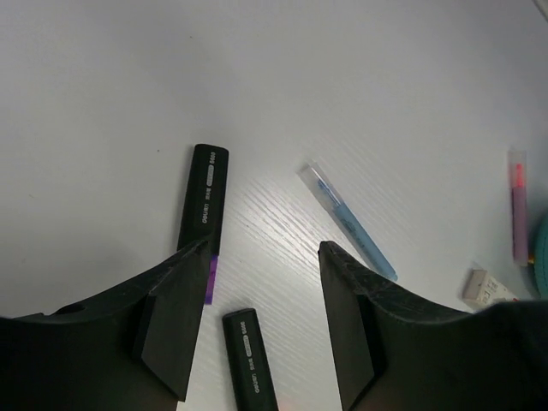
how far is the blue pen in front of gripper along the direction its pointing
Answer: about 0.10 m
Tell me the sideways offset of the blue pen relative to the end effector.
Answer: 0.04 m to the right
